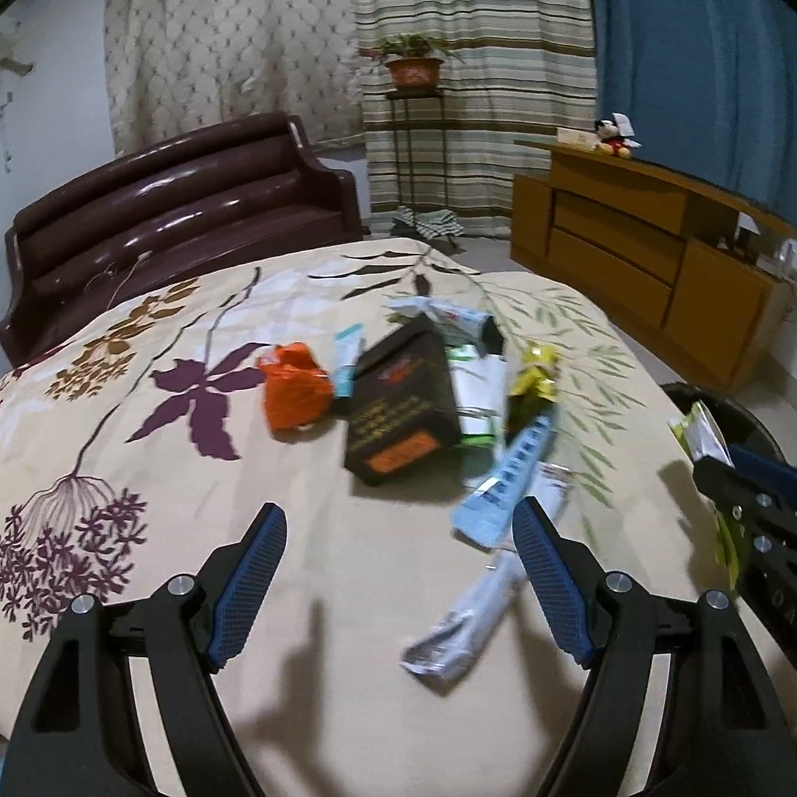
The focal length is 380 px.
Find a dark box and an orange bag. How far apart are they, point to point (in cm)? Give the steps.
Dark box: at (401, 405), depth ~ 16.9 cm
Orange bag: at (295, 388), depth ~ 19.5 cm
Gap across the image ~ 5.7 cm
Depth gap = 19.5 - 16.9 = 2.6 cm
Straight-line distance = sqrt(gap across the image**2 + depth gap**2) = sqrt(5.7**2 + 2.6**2) = 6.3 cm
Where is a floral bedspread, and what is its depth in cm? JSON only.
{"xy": [122, 455], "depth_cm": 20.2}
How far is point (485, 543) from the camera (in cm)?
15.1
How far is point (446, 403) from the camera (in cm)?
16.2
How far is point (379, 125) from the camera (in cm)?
179.2
